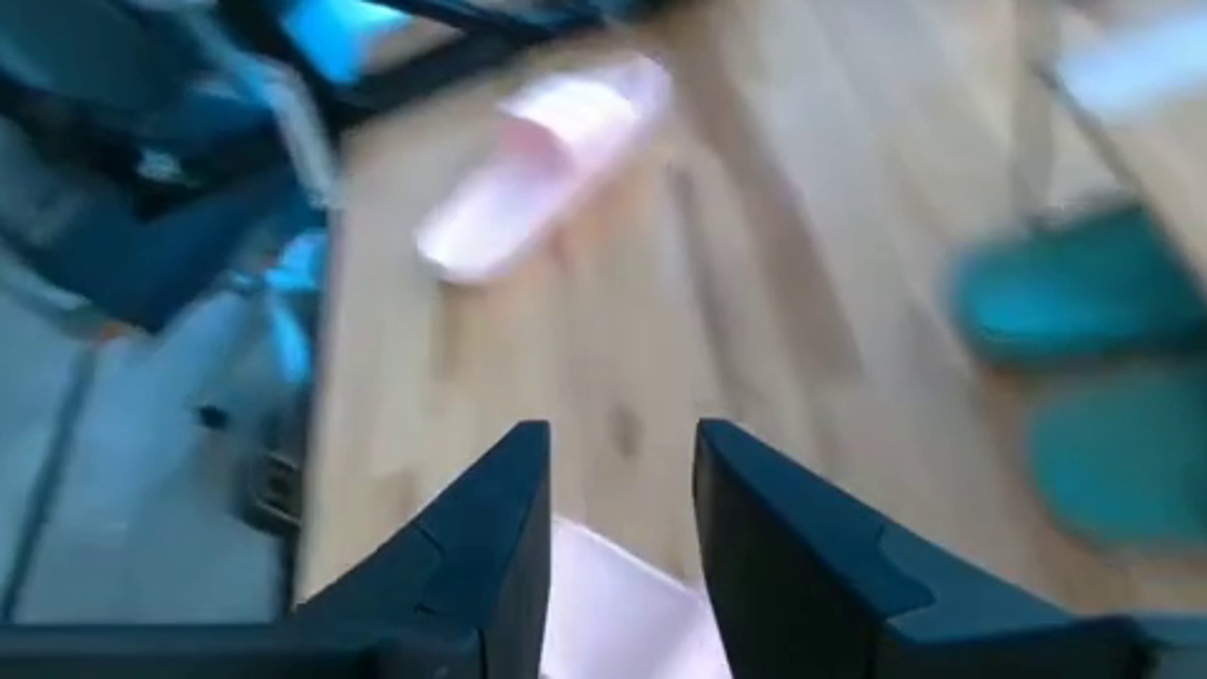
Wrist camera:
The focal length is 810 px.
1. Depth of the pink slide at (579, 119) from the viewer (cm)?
63.0
